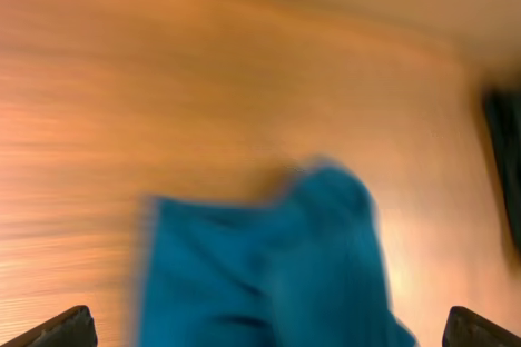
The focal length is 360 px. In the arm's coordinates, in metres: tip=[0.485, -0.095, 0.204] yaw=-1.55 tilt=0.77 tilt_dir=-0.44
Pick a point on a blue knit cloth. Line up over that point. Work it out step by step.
Blue knit cloth: at (267, 321)
Going straight down, the gripper lands at: (165, 291)
Gap right in the image ≈ 0.074 m
Gap up in the image ≈ -0.022 m
Image right, in the arm's axes = (cos(yaw), sin(yaw)) = (cos(-1.55), sin(-1.55)) = (0.021, -1.000)
Image up, in the arm's axes = (-sin(yaw), cos(yaw)) = (1.000, 0.021)
Move = gap right × image right + gap up × image up = 0.074 × (0.021, -1.000) + (-0.022) × (1.000, 0.021) = (-0.020, -0.074) m
Goal = tip + move = (0.485, -0.095) + (-0.020, -0.074) = (0.465, -0.169) m
Length of the move = √((-0.020)² + (-0.074)²) = 0.077 m
Lined up before moving (within 0.02 m)? 0.077 ≥ 0.02, so no
